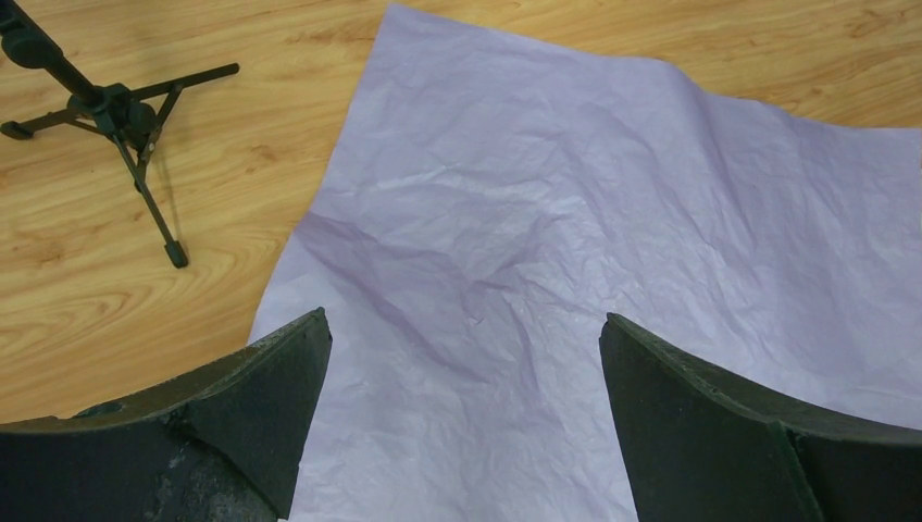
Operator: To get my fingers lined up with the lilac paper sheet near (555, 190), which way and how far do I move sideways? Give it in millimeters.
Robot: Right 77 millimeters.
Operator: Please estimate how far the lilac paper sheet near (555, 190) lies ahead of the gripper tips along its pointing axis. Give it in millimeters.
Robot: 237 millimeters.
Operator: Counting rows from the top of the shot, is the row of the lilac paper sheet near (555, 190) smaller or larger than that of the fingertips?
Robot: Smaller.
